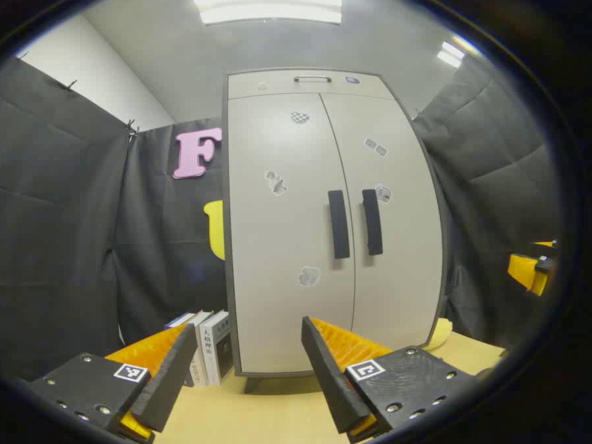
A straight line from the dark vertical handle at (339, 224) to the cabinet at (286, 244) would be 11.6 cm long.
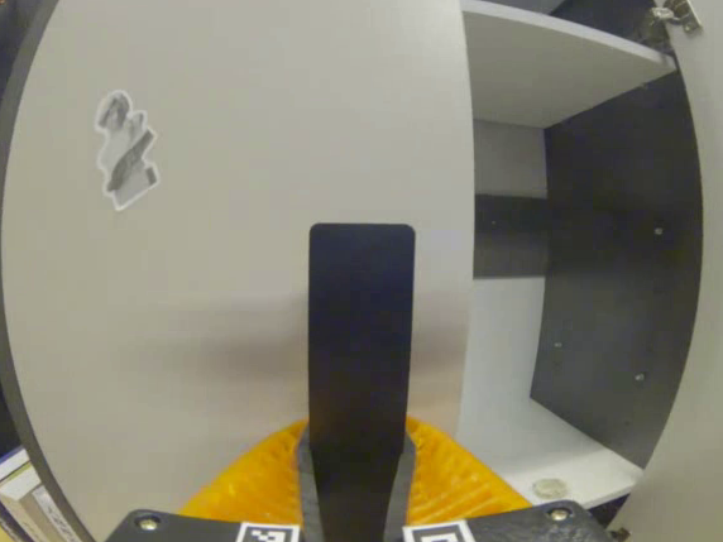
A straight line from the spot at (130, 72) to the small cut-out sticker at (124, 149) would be 4.5 cm long.
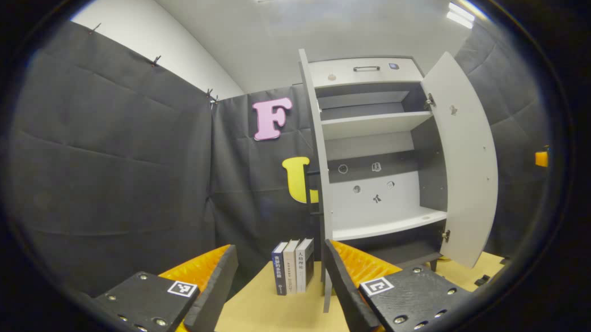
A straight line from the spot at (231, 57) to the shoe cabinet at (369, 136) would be 208.4 cm long.
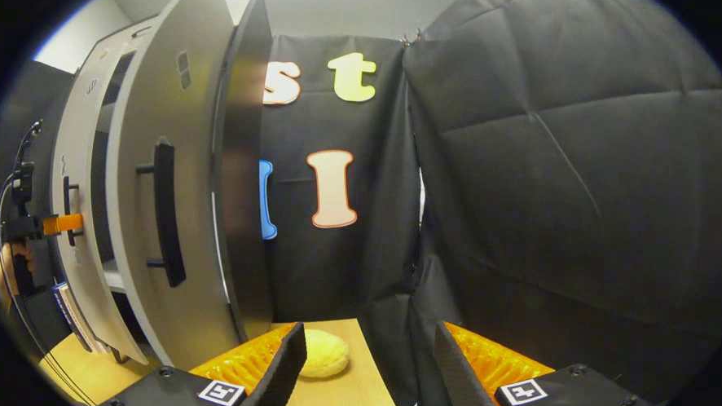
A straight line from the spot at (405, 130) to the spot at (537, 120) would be 16.8 cm long.
